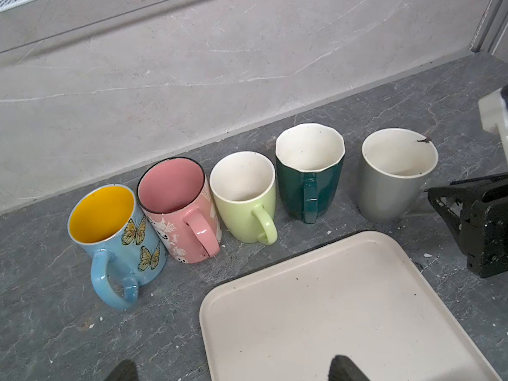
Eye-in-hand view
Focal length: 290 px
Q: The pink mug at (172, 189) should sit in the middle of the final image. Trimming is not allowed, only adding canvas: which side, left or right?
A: Left
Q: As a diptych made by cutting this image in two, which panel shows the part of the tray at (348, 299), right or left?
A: Right
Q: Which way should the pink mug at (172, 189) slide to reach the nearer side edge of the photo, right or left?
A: Left
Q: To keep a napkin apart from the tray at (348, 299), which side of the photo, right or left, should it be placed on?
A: Left
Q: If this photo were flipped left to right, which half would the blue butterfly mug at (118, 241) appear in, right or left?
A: Right
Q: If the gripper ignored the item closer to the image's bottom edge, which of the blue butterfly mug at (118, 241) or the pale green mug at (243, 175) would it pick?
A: The pale green mug
